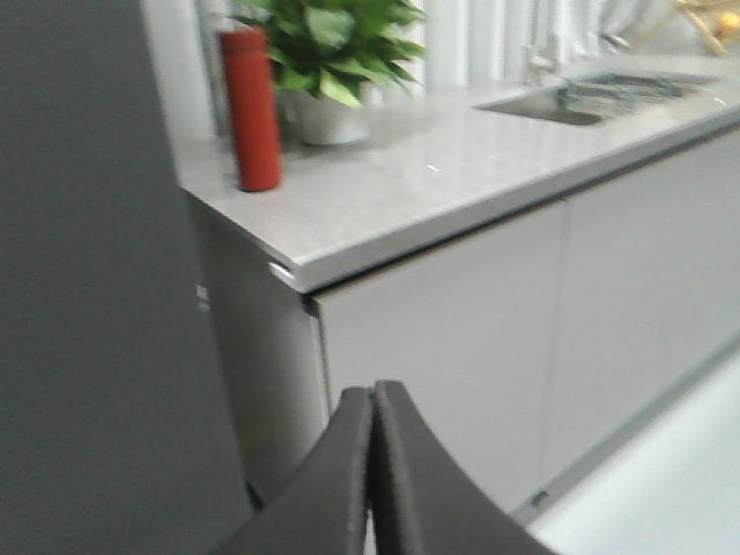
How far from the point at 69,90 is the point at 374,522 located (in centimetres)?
46.7

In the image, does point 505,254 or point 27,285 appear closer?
point 27,285

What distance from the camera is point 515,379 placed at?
1.013 metres

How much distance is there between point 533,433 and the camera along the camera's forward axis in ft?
3.674

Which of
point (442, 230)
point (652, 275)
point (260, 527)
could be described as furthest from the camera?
point (652, 275)

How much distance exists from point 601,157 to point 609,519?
80.4 cm

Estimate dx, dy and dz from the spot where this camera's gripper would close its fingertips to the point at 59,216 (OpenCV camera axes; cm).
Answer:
(-26.6, -7.3, 36.3)

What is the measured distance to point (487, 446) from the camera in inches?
40.90

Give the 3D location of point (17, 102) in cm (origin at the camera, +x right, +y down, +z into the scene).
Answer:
(-27.3, -12.5, 43.6)

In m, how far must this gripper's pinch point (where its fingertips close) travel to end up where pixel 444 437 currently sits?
0.880

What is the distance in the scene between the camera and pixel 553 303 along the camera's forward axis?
0.999 m

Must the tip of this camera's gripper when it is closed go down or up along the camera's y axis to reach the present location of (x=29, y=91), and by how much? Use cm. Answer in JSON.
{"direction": "up", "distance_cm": 16.5}

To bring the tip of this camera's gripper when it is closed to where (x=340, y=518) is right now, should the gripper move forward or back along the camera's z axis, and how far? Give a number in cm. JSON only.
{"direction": "back", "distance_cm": 4.8}

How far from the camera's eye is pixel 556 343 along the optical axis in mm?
1055

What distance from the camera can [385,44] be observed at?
0.978m

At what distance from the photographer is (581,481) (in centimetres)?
133.9

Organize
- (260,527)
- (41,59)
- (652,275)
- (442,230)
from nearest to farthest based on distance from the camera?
(260,527) → (41,59) → (442,230) → (652,275)

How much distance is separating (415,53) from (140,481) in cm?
80.3

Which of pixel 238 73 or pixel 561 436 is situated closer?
pixel 238 73

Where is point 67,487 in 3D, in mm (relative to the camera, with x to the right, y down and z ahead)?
(-300, 217, 559)

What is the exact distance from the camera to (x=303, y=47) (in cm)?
93.1

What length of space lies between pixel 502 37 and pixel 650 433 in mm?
1093

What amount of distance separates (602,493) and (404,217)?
0.946m

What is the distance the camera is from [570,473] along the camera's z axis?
1298 mm

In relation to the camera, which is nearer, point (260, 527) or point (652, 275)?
point (260, 527)

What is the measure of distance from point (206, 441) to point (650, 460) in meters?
1.160

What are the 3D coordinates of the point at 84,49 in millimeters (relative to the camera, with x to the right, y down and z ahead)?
(-230, -172, 453)
